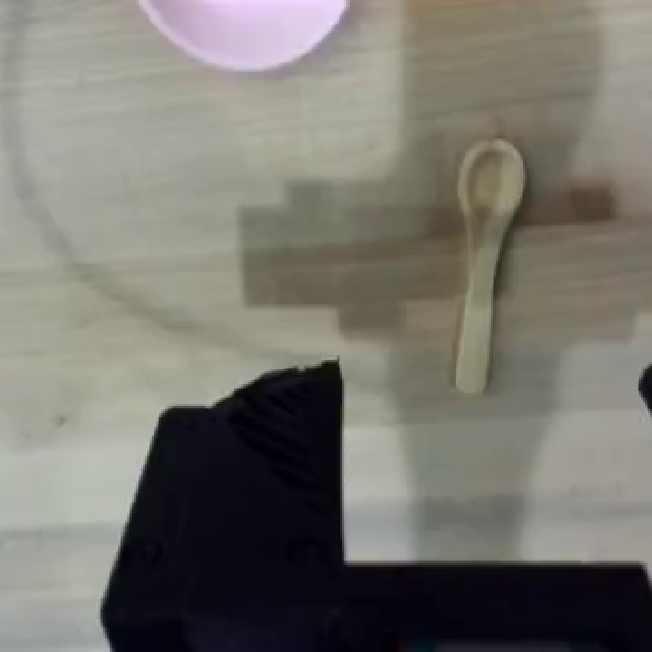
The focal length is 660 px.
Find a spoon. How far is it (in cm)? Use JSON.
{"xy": [491, 174], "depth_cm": 25.5}
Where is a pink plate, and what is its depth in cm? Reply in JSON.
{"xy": [247, 35], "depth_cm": 22.6}
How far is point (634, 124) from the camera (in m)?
0.248
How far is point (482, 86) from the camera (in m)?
0.241
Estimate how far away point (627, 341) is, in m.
0.288
